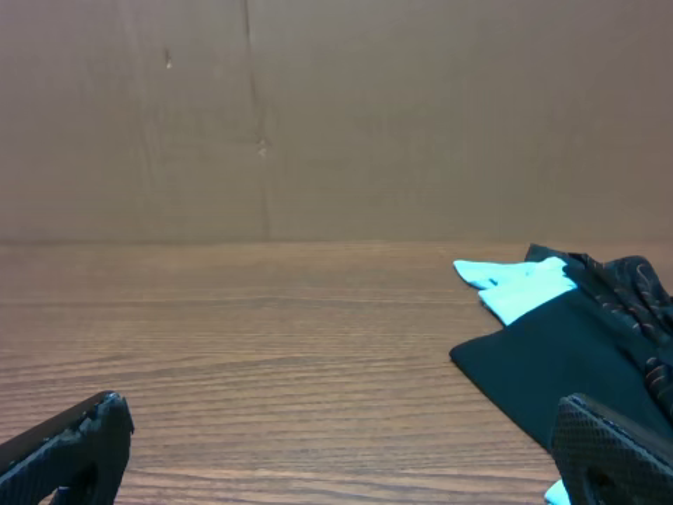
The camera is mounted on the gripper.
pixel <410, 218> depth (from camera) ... 63 centimetres.
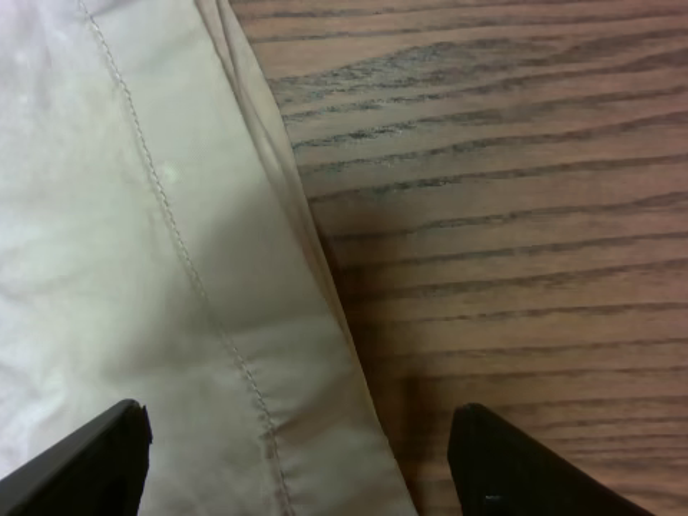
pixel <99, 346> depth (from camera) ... 13 centimetres.
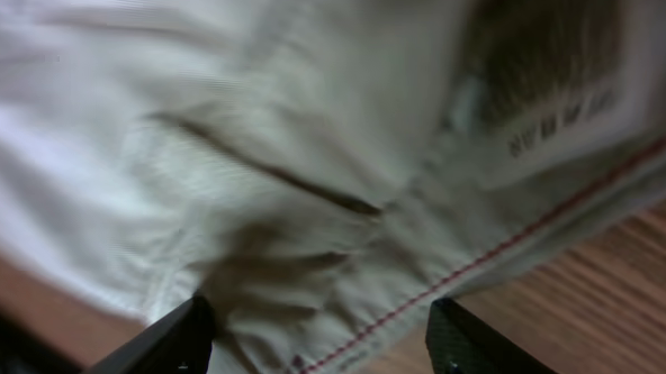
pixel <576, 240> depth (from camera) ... 10 centimetres.
